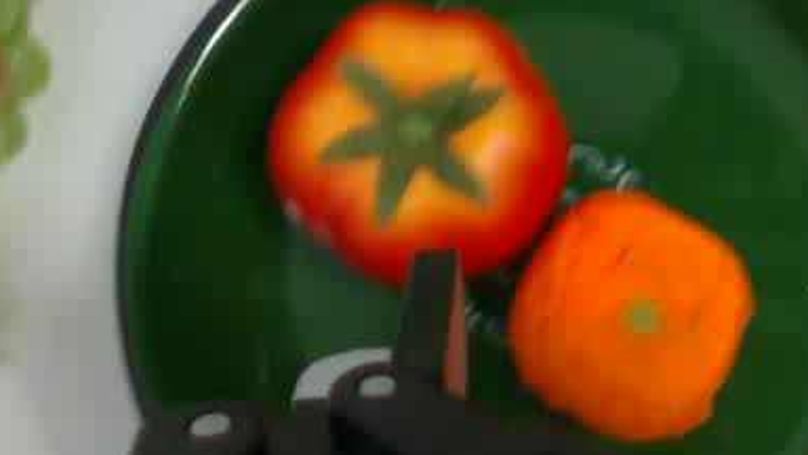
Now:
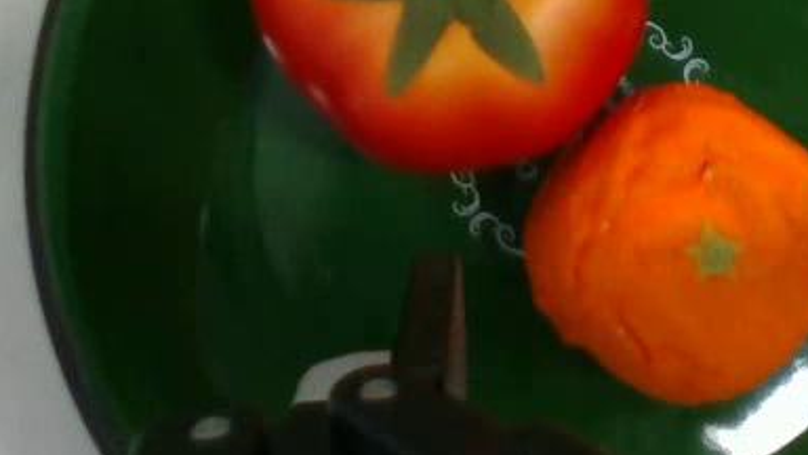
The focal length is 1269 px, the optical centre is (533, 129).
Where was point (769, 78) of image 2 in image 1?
[682, 181]
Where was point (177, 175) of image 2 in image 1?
[230, 317]
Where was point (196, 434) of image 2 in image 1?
on the gripper
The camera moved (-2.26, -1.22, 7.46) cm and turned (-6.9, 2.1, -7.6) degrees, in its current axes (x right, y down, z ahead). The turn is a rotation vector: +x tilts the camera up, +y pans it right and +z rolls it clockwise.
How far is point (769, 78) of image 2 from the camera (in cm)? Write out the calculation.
Same point in image 1: (682, 181)
Lens distortion: small
With the camera's turn undone = (682, 181) rotated by (6.9, -2.1, 7.6) degrees = (637, 45)
Parallax in x = 637 - 769 = -132 px
Pixels from centre = 637 - 533 = 104 px
Depth = (focal length × move right - pixels from centre × move ahead) / parallax = (1269 × (-2.26) - 104 × 7.46) / (-132) = (-2867.94 - 775.84) / (-132) = -3643.78 / (-132) = 27.6 cm
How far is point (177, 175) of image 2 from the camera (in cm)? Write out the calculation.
Same point in image 1: (230, 317)
Lens distortion: small
With the camera's turn undone = (230, 317) rotated by (6.9, -2.1, 7.6) degrees = (171, 120)
Parallax in y = 120 - 175 = -55 px
Pixels from centre = 120 - 129 = -9 px
Depth = (focal length × move down - pixels from centre × move ahead) / parallax = (1269 × (-1.22) - (-9) × 7.46) / (-55) = (-1548.18 - (-67.14)) / (-55) = -1481.04 / (-55) = 26.9 cm
